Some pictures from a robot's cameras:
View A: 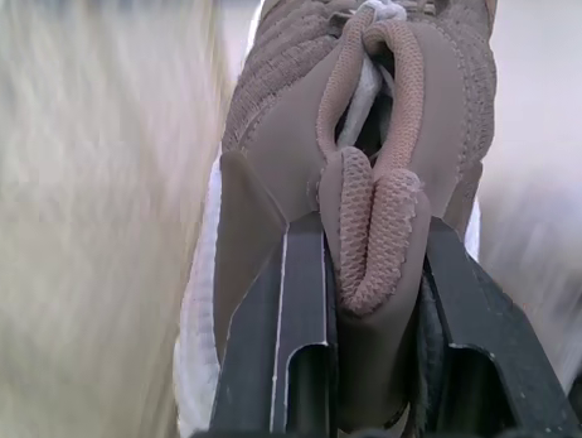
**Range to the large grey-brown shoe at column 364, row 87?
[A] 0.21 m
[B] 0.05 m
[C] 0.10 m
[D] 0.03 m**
C

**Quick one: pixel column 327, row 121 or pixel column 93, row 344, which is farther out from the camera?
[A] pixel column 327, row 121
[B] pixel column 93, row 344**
B

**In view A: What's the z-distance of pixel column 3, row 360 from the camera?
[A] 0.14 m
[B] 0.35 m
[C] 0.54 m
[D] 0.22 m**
D

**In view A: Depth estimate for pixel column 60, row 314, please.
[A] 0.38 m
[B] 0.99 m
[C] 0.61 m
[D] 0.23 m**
D

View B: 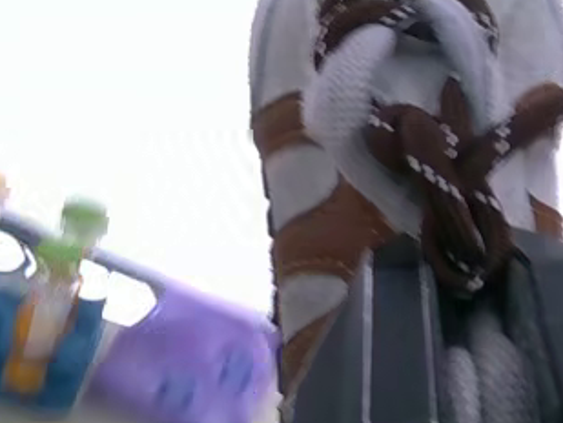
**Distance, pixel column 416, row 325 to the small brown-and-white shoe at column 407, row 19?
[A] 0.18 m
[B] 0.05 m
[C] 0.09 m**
B

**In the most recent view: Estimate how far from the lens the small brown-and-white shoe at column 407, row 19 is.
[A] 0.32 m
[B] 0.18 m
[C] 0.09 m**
C

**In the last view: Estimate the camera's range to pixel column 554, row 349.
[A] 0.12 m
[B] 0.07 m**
B

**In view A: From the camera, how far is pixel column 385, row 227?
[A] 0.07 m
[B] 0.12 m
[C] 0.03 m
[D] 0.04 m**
A

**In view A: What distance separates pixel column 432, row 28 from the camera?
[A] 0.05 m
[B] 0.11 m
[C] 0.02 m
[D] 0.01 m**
B

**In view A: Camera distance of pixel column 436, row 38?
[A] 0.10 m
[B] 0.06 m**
A

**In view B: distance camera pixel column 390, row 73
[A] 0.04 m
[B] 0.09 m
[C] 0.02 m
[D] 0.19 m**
B

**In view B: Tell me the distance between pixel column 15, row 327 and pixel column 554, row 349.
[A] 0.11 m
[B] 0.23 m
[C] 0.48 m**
C

